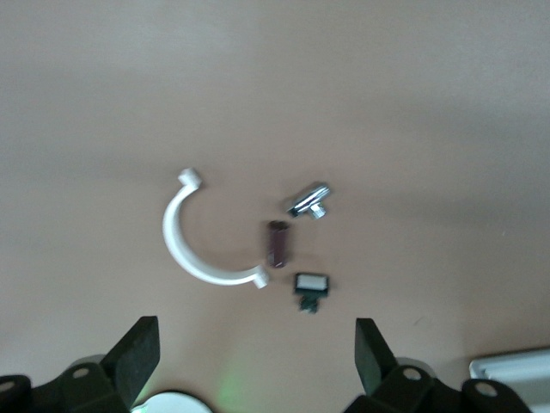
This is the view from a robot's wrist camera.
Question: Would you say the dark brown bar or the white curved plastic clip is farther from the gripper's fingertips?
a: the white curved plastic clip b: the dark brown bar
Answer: a

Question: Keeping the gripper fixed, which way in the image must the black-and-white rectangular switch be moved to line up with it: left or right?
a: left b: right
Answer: a

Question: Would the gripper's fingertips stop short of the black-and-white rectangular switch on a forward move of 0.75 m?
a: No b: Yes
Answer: a

